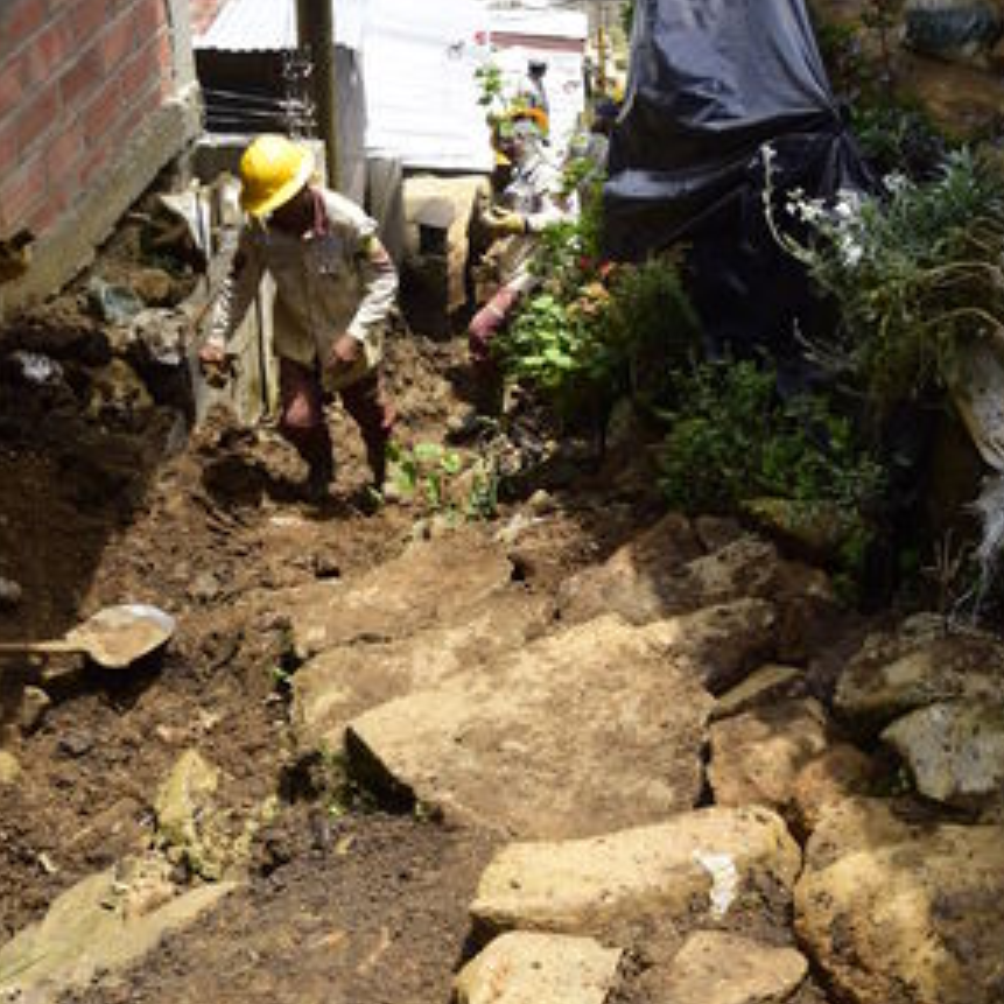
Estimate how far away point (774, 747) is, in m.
3.682
